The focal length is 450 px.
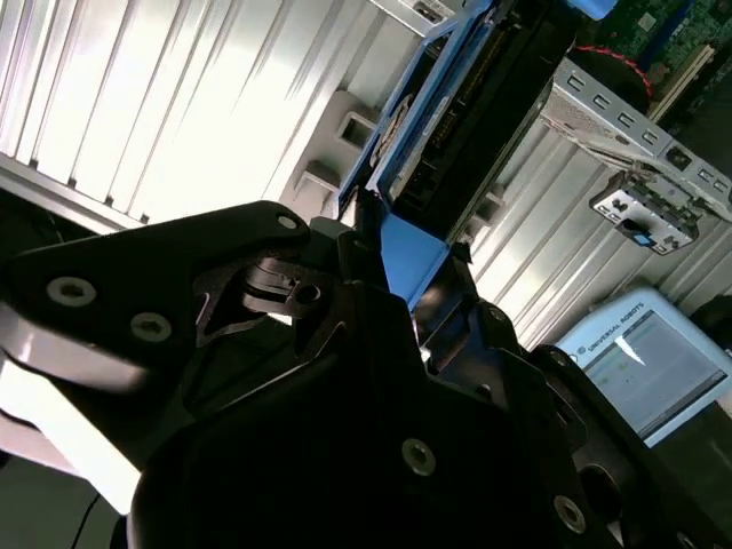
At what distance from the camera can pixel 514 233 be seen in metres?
0.51

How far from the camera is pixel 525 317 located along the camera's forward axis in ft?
1.81

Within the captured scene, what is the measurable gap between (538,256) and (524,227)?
0.04 metres

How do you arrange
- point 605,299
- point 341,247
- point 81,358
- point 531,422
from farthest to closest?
point 605,299 → point 341,247 → point 531,422 → point 81,358

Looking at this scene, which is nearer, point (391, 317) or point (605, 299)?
point (391, 317)

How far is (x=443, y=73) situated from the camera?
0.14 metres

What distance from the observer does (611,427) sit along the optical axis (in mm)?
101

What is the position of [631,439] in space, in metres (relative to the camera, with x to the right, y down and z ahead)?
(0.060, 0.037, 0.100)

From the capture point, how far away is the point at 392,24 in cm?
41.4

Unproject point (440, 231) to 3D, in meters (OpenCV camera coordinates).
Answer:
(0.023, -0.012, 0.135)

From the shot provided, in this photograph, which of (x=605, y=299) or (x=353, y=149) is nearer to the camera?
(x=353, y=149)

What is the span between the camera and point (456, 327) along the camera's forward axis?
0.12 meters

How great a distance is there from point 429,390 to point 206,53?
17.29 inches

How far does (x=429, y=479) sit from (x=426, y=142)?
100mm

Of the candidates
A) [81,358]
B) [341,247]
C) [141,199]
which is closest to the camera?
[81,358]

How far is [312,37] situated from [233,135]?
4.78 inches

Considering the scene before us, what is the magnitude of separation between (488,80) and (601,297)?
0.49 meters

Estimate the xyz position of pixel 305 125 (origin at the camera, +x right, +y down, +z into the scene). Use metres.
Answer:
(-0.058, -0.147, 0.450)

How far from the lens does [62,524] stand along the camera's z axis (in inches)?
50.16

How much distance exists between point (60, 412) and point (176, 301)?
0.02 meters

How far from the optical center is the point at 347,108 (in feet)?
1.44

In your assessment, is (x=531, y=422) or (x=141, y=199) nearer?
(x=531, y=422)

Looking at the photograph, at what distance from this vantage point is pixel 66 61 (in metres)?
0.42
